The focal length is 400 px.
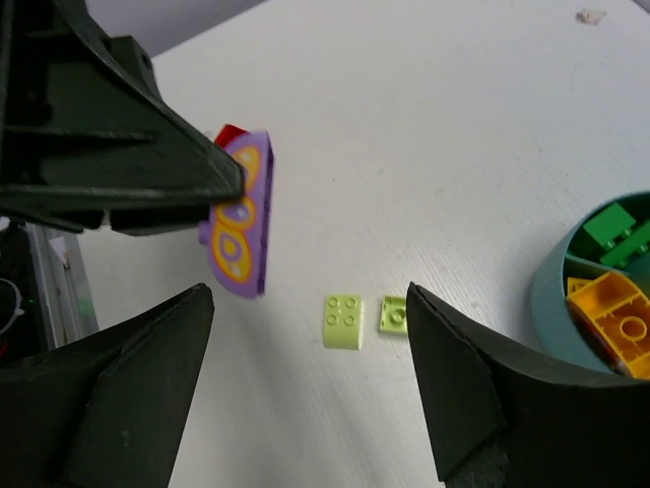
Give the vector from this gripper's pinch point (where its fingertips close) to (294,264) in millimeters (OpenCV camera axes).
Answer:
(-26, -1, 259)

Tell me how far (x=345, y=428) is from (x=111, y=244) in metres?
0.327

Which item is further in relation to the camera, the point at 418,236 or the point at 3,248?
the point at 3,248

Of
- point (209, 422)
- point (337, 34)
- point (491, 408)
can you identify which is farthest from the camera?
point (337, 34)

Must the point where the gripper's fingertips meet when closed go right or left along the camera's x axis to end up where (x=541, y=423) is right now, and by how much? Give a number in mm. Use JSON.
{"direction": "right", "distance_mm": 38}

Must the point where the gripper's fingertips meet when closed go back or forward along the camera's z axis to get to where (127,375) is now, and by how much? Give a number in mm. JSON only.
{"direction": "back", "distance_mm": 63}

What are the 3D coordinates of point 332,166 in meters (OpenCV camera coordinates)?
(0.008, -0.093, 0.442)

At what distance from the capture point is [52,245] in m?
0.469

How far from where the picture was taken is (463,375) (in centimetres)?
8.9

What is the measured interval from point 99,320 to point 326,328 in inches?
9.86

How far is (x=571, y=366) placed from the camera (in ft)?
0.252

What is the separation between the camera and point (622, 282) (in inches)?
9.52

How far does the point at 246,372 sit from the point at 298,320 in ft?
0.227

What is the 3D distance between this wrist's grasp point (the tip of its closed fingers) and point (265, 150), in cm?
5.6

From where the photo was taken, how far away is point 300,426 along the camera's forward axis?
0.354 metres

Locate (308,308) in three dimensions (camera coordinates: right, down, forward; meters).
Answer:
(-0.017, 0.057, 0.390)

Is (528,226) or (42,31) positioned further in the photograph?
(528,226)

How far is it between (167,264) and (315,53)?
319mm

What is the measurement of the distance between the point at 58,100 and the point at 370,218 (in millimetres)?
305

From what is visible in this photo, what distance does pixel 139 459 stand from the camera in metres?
0.092

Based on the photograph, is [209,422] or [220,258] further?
[209,422]

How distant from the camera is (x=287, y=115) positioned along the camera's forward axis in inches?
18.74

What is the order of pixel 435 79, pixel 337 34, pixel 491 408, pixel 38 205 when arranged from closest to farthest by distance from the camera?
pixel 491 408, pixel 38 205, pixel 435 79, pixel 337 34

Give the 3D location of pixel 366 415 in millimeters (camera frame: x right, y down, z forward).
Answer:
(36, 145, 348)

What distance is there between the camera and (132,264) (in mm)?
439

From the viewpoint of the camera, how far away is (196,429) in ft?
1.205

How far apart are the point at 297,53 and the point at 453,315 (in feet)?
1.596
